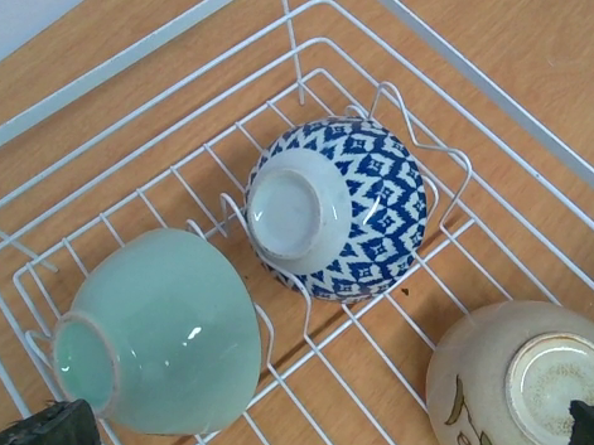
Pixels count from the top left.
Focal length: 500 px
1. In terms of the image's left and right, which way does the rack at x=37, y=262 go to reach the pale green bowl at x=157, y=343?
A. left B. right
B
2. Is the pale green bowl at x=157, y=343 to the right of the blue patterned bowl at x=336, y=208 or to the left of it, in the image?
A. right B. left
B
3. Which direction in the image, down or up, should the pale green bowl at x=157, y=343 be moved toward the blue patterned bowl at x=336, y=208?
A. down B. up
B
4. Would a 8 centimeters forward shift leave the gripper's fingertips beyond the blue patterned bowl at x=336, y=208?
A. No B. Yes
A
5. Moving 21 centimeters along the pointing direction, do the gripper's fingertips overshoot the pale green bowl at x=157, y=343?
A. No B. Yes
B
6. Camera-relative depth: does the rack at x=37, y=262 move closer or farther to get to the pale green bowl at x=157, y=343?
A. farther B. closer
B
